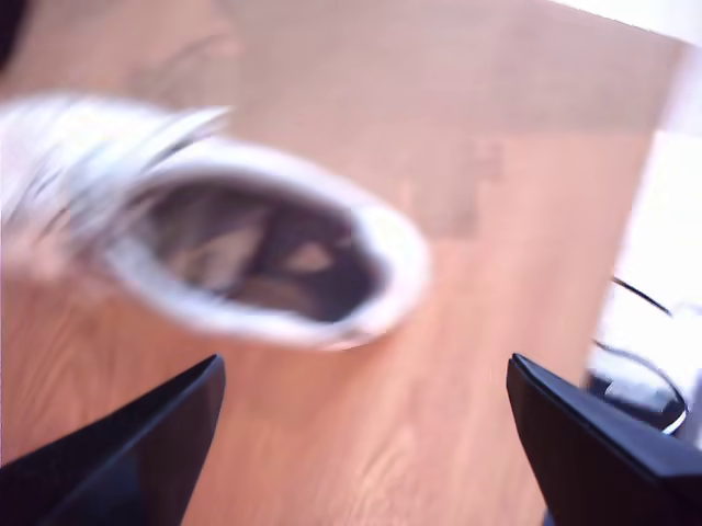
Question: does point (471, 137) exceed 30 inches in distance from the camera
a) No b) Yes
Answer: a)

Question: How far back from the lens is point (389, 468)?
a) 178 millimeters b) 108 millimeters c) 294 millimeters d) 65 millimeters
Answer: c)

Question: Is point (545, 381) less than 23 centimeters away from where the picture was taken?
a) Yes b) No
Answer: a)

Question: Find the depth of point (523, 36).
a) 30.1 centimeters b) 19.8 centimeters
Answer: a)

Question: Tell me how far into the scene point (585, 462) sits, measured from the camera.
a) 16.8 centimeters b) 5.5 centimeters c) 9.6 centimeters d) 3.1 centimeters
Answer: c)

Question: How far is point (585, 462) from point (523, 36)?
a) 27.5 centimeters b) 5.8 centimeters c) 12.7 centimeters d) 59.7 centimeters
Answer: a)

